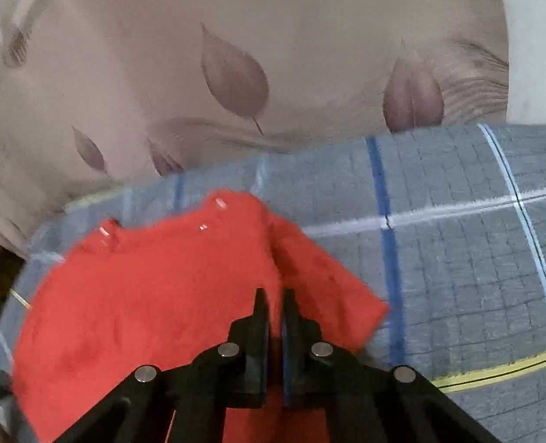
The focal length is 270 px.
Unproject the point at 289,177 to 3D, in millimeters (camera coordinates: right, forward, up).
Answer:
(14, 231, 38)

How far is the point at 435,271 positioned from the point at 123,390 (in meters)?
0.16

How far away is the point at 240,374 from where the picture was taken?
70 millimetres

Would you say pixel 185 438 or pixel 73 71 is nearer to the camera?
pixel 185 438

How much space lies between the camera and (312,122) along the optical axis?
0.750 ft

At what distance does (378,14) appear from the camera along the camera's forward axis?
0.14m

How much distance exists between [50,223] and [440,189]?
2.528 feet

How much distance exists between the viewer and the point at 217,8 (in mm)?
148

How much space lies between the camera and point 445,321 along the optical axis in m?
0.12

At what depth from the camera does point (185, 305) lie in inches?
5.44

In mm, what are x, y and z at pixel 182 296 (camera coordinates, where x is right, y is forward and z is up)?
(-51, 142, -42)

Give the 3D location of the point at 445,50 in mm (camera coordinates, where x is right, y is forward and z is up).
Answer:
(132, 144, 133)

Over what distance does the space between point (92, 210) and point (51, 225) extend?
0.27 meters

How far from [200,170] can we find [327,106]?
0.517 feet

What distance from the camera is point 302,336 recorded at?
0.271 ft

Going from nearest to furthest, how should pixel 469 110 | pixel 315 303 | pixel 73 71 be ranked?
pixel 315 303
pixel 469 110
pixel 73 71

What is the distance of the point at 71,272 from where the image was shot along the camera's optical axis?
0.712 ft

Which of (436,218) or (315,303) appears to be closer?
(315,303)

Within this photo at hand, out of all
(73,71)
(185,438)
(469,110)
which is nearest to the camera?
(185,438)

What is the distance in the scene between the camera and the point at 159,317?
141 millimetres

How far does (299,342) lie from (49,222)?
76.1 centimetres

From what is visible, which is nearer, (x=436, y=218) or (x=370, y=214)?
(x=436, y=218)

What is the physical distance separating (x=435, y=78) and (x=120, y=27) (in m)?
0.27
